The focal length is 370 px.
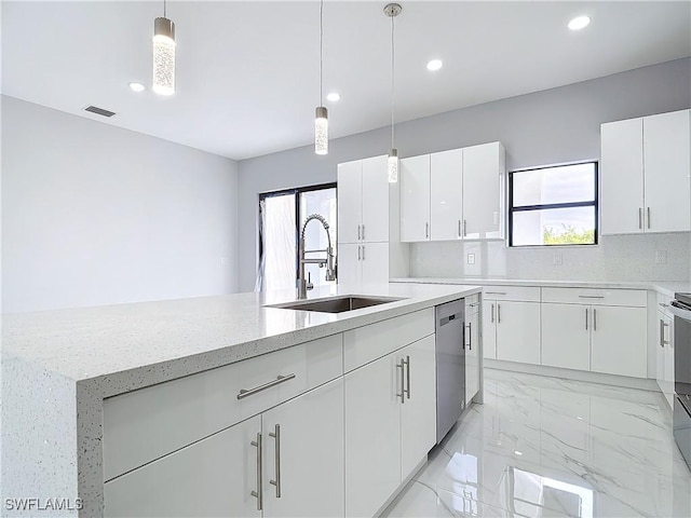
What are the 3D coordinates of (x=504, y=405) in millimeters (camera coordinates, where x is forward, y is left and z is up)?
(2822, -1226, -1126)

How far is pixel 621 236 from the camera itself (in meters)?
3.54

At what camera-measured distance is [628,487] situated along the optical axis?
70.4 inches

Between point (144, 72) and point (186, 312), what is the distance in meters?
3.18

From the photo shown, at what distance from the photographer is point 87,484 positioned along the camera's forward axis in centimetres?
59

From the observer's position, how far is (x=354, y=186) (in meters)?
4.61

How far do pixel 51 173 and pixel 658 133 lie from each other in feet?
20.1

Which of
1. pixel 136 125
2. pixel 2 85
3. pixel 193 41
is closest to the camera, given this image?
pixel 193 41

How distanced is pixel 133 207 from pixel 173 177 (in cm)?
78

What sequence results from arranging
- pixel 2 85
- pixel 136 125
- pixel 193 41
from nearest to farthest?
1. pixel 193 41
2. pixel 2 85
3. pixel 136 125

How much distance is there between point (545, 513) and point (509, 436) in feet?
2.35

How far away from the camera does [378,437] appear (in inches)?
57.4

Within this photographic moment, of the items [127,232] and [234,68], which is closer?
[234,68]

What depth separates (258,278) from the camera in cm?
630

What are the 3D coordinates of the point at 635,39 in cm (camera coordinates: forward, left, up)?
(303, -239, 181)

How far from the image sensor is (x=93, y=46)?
3088mm

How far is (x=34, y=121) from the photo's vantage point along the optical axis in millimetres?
4066

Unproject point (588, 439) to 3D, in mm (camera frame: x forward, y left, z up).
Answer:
(2277, -1512, -1123)

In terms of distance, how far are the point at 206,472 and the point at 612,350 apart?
3560 mm

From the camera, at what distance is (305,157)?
18.9ft

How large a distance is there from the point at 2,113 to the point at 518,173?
5597 mm

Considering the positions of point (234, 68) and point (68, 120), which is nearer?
point (234, 68)

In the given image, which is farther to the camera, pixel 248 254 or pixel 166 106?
pixel 248 254
